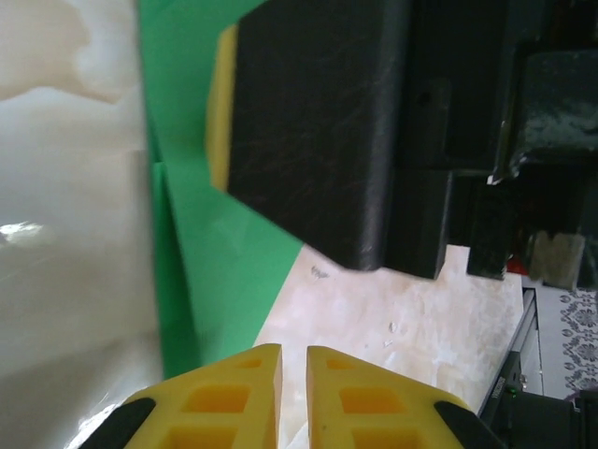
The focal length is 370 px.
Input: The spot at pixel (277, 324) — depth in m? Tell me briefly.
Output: The depth is 0.145 m.
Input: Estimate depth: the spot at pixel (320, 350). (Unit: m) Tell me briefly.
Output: Somewhere near 0.085 m.
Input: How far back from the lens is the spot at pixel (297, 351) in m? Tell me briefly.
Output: 0.154 m.
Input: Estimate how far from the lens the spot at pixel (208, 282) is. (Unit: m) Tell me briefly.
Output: About 0.120 m.
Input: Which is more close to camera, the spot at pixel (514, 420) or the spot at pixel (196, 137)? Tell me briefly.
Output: Going with the spot at pixel (196, 137).
